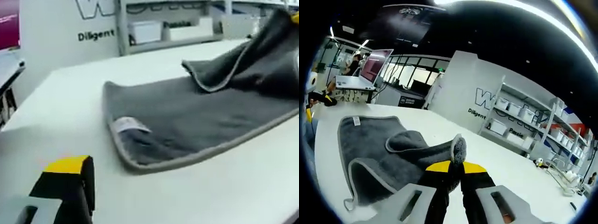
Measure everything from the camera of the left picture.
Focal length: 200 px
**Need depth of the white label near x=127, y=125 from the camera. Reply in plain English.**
From the lens, the white label near x=127, y=125 is about 27.8 cm away.

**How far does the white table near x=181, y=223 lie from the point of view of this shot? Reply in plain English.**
The camera is separated from the white table near x=181, y=223 by 14.8 cm.

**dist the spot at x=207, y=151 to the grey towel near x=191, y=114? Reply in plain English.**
distance from the spot at x=207, y=151 to the grey towel near x=191, y=114 is roughly 10.2 cm

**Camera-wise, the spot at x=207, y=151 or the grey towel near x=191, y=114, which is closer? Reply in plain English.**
Of the spot at x=207, y=151 and the grey towel near x=191, y=114, nearest the camera position is the spot at x=207, y=151.

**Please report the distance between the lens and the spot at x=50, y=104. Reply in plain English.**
Seen from the camera, the spot at x=50, y=104 lies at a depth of 49.5 cm.

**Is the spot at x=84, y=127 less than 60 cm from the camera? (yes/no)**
yes

